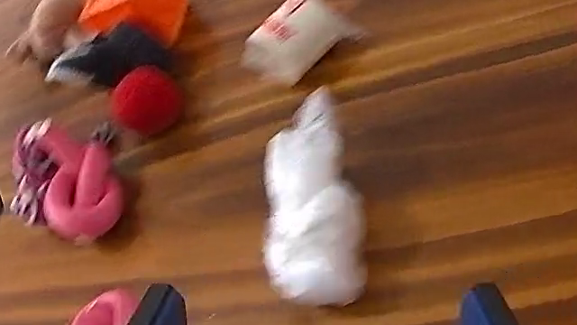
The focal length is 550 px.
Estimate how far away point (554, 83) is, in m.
0.254
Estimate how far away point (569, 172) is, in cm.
22.7
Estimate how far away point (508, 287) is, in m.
0.211
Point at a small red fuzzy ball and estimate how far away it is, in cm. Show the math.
Position in the image: (143, 100)
Endpoints: (122, 126), (171, 77)
Size in pixels = sqrt((171 - 122)^2 + (126 - 77)^2) = 69 px
Actual size: about 4.2 cm
Distance = focal length * actual size / size in pixels = 550 * 4.2 / 69 = 33.5 cm
